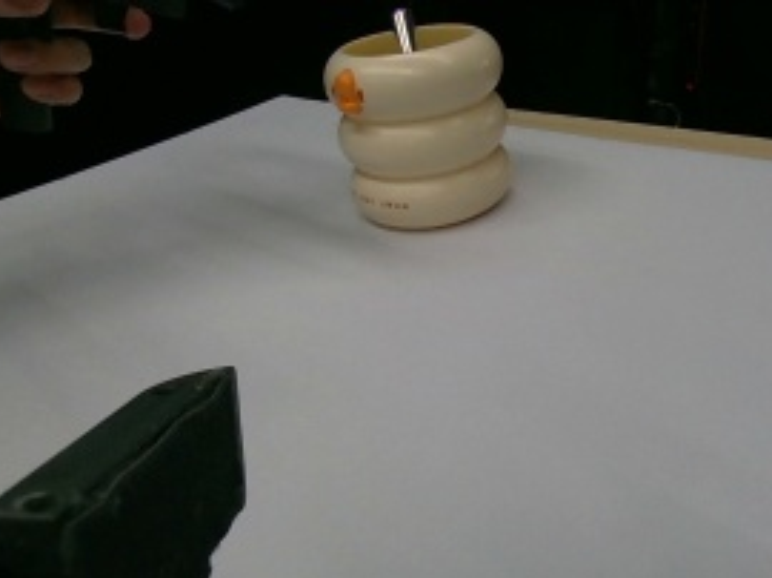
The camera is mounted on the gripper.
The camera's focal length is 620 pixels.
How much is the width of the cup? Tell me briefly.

3.7 inches or so.

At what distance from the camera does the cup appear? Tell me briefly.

Approximately 13.0 inches.

